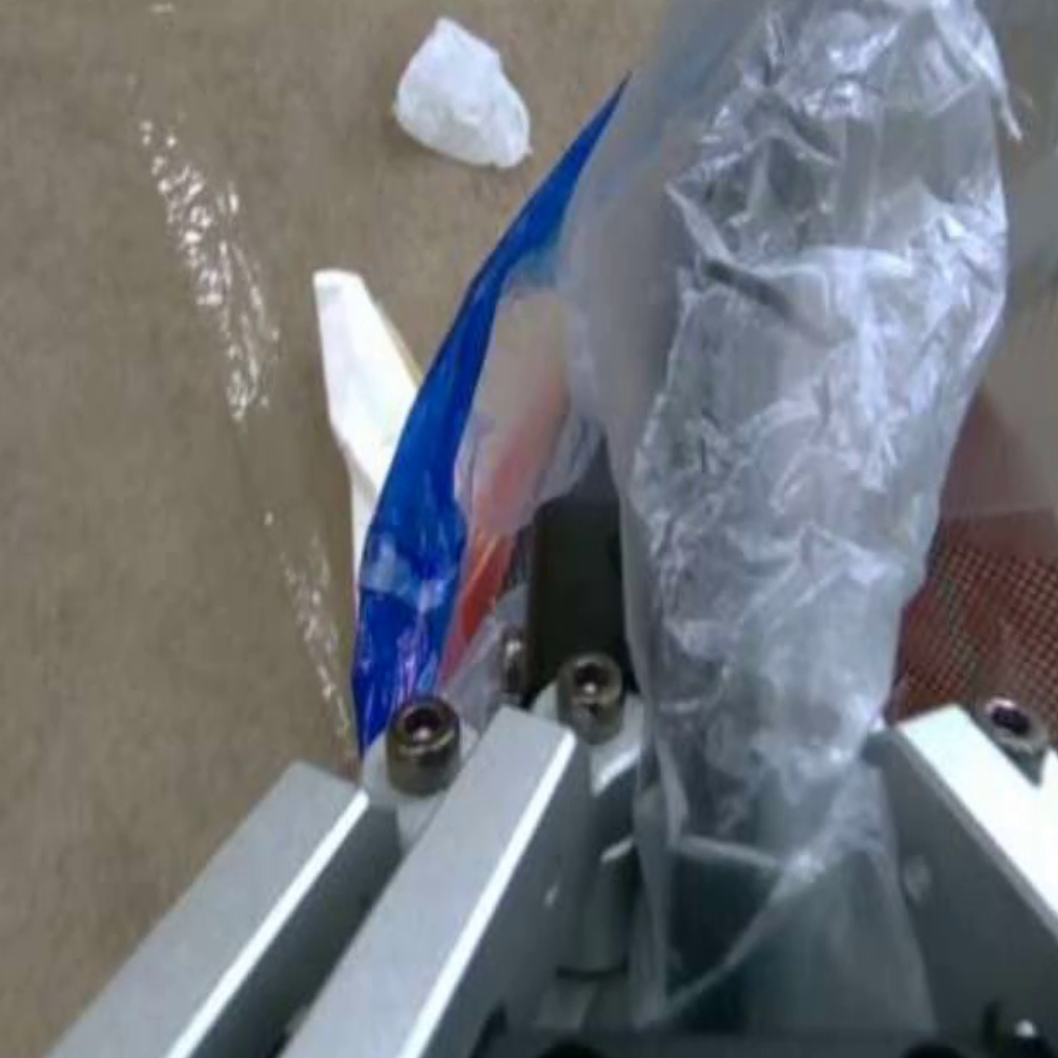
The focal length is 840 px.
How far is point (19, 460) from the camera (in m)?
0.423
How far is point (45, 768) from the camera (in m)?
0.385
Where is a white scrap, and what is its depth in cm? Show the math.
Pixel: (460, 107)
Endpoints: (410, 64), (528, 141)
Size in pixels = sqrt((528 - 410)^2 + (141 - 64)^2) = 141 px
Real size: about 9.6 cm
Distance from the camera = focal length * real size / size in pixels = 840 * 9.6 / 141 = 57.2 cm
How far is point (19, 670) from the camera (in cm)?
39.4
